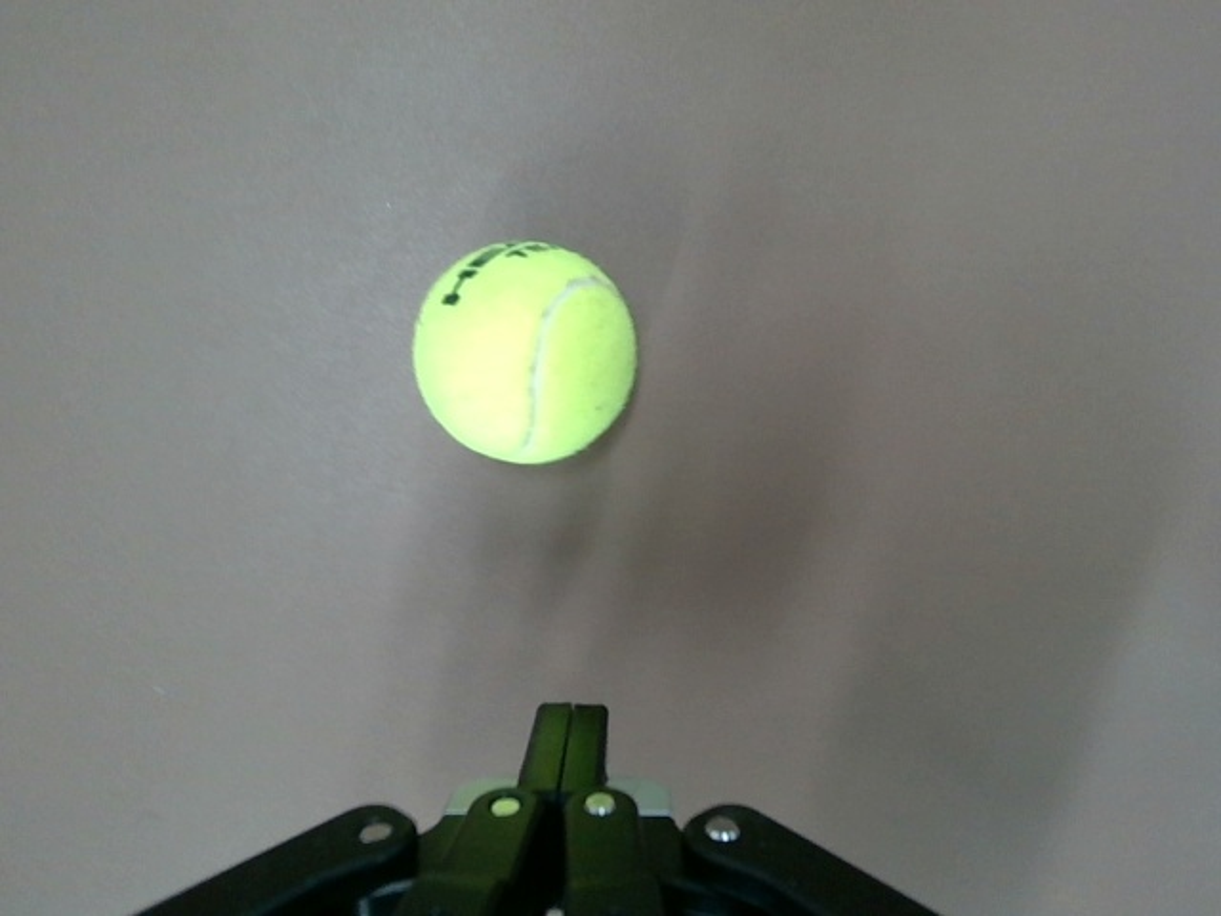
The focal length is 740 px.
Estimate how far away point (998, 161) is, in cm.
26.3
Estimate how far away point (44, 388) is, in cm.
23.5
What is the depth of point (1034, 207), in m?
0.267
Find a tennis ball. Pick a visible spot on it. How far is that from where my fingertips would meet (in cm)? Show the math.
Where the fingertips would meet: pixel (570, 745), depth ≈ 16.4 cm
Tennis ball: pixel (523, 352), depth ≈ 19.7 cm
Forward = object depth - fingertip depth = 19.7 - 16.4 = 3.3 cm
Right of the fingertips ≈ -1.4 cm
Down from the fingertips ≈ -9.3 cm
Distance = sqrt(forward^2 + right^2 + down^2) = sqrt(3.3^2 + (-1.4)^2 + (-9.3)^2) = 10.0 cm
